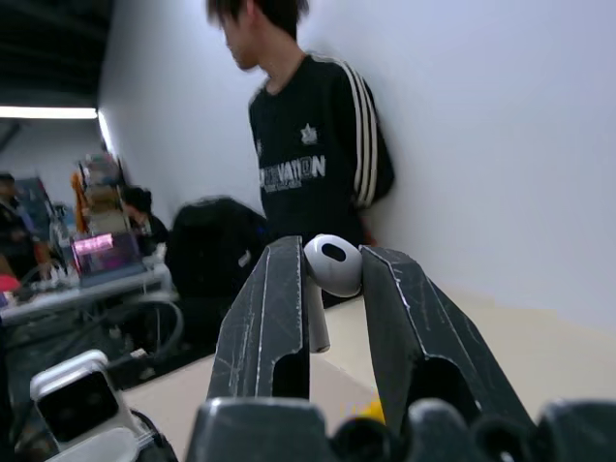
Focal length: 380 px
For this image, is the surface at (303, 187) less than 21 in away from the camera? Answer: no
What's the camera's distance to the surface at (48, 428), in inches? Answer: That's 9.7 in.
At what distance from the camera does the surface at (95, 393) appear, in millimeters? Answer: It's 252 mm away.
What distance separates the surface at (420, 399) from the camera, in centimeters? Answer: I'd estimate 6.5 cm.
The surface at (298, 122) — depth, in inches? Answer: 37.1 in.
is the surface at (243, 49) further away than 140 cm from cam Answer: no
